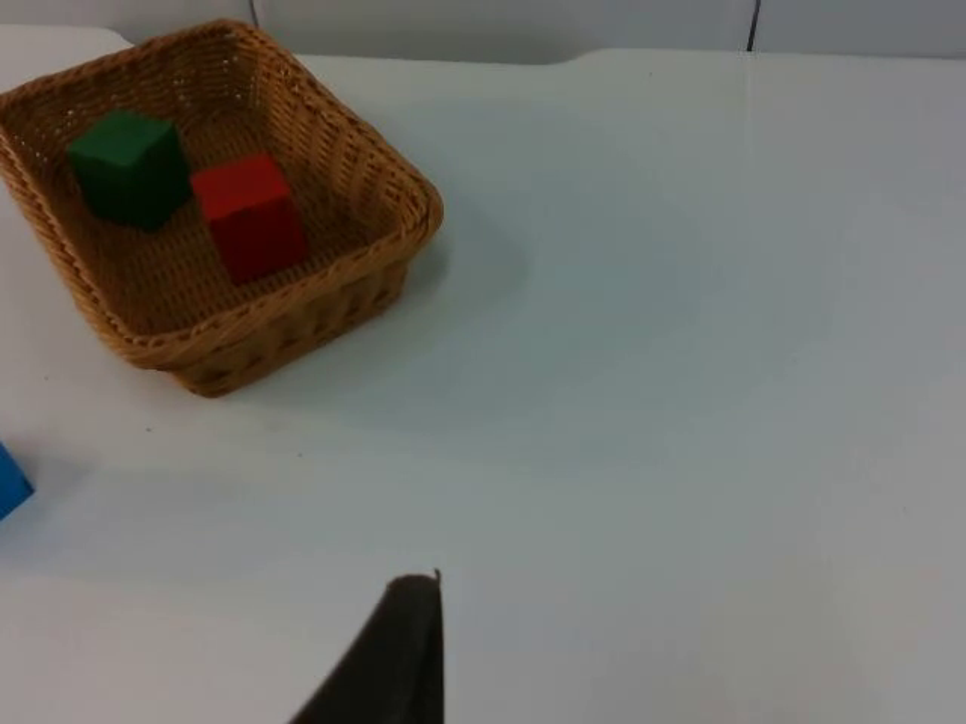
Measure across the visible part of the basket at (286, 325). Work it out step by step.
Actual size ≈ 19.7 cm
Edge pixels: (59, 275), (355, 115)
Size in the image = sqrt((355 - 59)^2 + (275 - 115)^2) = 336 px
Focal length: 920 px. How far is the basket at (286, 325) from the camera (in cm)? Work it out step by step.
Distance from the camera = focal length * actual size / size in the image = 920 * 19.7 / 336 = 53.9 cm
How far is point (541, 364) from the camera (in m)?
0.517
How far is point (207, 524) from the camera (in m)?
0.459
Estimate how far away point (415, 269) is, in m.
0.573
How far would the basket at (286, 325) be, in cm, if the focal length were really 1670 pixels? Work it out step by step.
Distance from the camera = focal length * actual size / size in the image = 1670 * 19.7 / 336 = 97.9 cm
